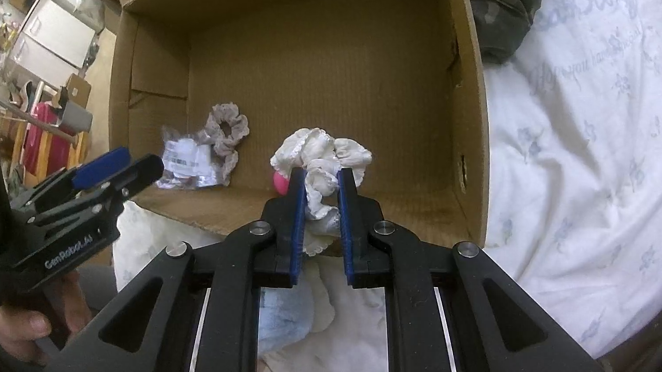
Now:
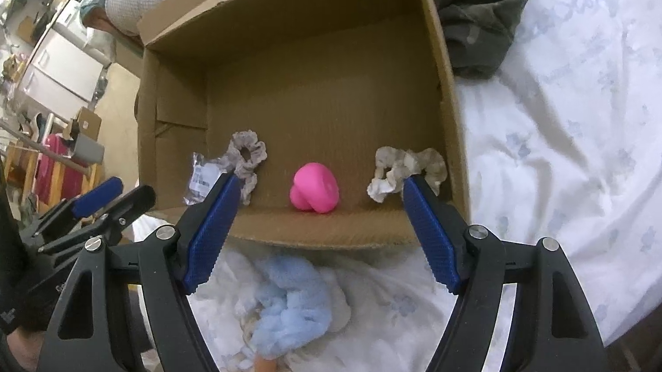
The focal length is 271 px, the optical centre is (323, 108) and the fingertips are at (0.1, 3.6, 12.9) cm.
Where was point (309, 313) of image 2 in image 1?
[288, 314]
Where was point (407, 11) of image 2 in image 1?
out of view
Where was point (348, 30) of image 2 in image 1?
out of view
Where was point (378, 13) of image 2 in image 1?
out of view
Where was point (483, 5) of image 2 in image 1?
out of view
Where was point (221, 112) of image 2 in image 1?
[204, 81]
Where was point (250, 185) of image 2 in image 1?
[230, 164]
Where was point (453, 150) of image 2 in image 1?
[470, 138]
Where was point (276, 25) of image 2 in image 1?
out of view
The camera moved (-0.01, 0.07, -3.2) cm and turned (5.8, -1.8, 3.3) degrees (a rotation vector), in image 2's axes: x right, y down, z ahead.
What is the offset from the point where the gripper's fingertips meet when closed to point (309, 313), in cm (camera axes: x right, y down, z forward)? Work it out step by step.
Same point in image 1: (288, 314)
Lens distortion: significant, but it mostly cancels in the depth
With the camera's turn undone = (288, 314) rotated by (-5.8, 1.8, -3.3) degrees = (308, 362)
Disparity in y = 362 - 313 = 49 px
Pixels from centre = 362 - 108 = 254 px
Depth = (focal length · move down - pixels from centre · move ahead) / disparity = (271 · 0.07 - 254 · (-3.2)) / 49 = (18.97 - (-812.8)) / 49 = 831.77 / 49 = 17.0 cm
Right of the camera ≈ -1.1 cm
Down from the camera ≈ 16.3 cm
From the fingertips = (right, down, depth) - fingertips = (-1.1, 16.3, 17.0) - (0.1, 3.6, 12.9) = (-1.2, 12.7, 4.1) cm
Is that point where the fingertips would close? no
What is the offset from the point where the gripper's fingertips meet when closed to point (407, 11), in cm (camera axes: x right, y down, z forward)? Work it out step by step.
Same point in image 1: out of view, so can't triangulate
Estimated depth ≈ 23.3 cm
Right of the camera ≈ 7.8 cm
Down from the camera ≈ -9.0 cm
From the fingertips = (right, down, depth) - fingertips = (7.8, -9.0, 23.3) - (0.1, 3.6, 12.9) = (7.7, -12.6, 10.4) cm
Is that point where the fingertips would close? no
